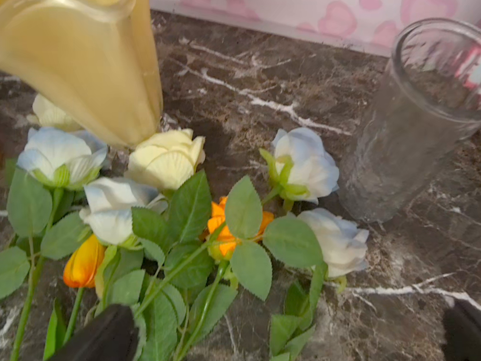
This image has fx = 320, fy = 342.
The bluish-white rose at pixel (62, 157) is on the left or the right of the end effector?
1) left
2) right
1
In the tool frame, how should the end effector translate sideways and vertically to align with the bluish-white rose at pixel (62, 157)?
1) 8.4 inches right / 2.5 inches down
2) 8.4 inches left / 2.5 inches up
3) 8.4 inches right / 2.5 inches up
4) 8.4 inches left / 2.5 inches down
4
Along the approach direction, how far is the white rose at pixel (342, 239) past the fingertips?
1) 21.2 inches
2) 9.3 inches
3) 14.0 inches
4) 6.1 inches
4
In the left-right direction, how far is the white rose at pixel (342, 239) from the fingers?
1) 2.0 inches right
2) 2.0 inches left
1
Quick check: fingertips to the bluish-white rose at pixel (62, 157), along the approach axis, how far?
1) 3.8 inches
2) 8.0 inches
2
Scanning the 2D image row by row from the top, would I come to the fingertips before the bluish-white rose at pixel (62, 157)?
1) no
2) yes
1
